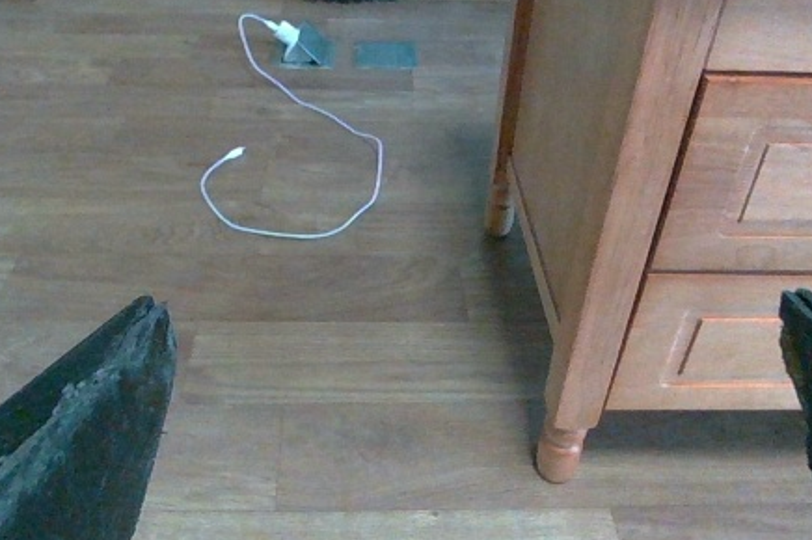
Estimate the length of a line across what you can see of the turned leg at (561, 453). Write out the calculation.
Actual size ≈ 3.8 cm
Opposite edges: (537, 447), (580, 458)
Apparent size = √((580 − 537)² + (458 − 447)²) = 44 px
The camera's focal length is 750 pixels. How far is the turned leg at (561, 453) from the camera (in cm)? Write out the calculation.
Depth = focal length × actual size / apparent size = 750 × 3.8 / 44 = 64.8 cm
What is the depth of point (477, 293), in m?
0.888
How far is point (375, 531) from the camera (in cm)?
63.0
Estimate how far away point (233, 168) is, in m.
1.105
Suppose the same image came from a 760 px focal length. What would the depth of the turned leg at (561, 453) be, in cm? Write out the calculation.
Depth = focal length × actual size / apparent size = 760 × 3.8 / 44 = 65.6 cm
